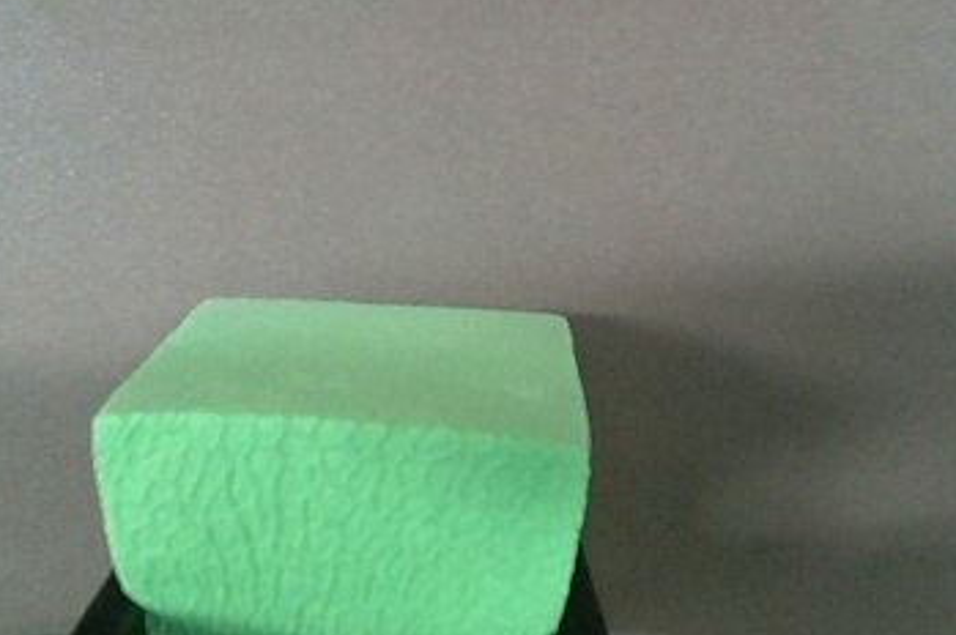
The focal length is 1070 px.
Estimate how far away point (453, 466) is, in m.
0.120
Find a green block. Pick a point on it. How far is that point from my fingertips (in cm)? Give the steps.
Where the fingertips would meet: at (358, 610), depth ~ 16.4 cm
Green block: at (346, 485), depth ~ 12.2 cm
Forward = object depth - fingertip depth = 12.2 - 16.4 = -4.2 cm
Right of the fingertips ~ 0.1 cm
Down from the fingertips ~ -3.1 cm
Distance = sqrt(forward**2 + right**2 + down**2) = sqrt((-4.2)**2 + 0.1**2 + (-3.1)**2) = 5.2 cm
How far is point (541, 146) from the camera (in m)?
0.188
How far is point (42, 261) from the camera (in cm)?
19.0
